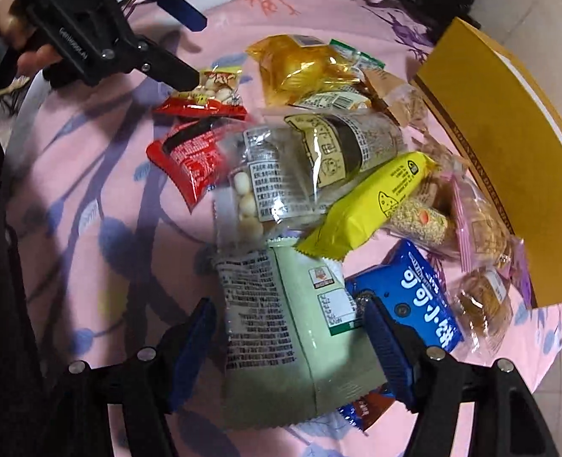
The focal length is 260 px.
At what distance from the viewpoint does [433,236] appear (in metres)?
0.169

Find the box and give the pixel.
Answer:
(515, 169)

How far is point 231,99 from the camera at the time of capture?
18.3 cm

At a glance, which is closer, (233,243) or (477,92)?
(233,243)

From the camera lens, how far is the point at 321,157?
0.393 feet

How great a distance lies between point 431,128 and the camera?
24.8 cm

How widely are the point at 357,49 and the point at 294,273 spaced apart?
31.8 cm

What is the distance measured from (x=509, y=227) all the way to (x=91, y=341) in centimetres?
38.6

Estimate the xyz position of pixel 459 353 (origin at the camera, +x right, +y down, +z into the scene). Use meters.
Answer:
(0.146, 0.103, 0.159)

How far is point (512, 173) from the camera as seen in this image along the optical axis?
182mm

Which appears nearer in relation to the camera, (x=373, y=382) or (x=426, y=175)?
(x=373, y=382)

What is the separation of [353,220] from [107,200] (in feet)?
0.529

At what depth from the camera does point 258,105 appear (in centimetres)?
20.6

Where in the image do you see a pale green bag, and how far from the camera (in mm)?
(290, 339), 103 mm

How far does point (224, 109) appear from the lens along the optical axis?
0.570 ft

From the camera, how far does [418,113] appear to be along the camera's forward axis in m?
0.204

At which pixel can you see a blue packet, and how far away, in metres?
(418, 297), 0.150 metres

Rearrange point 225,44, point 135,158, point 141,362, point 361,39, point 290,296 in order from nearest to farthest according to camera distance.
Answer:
1. point 141,362
2. point 290,296
3. point 135,158
4. point 225,44
5. point 361,39

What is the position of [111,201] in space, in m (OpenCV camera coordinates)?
(-0.119, -0.019, 0.155)

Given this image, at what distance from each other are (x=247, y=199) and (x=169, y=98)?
10.9 cm
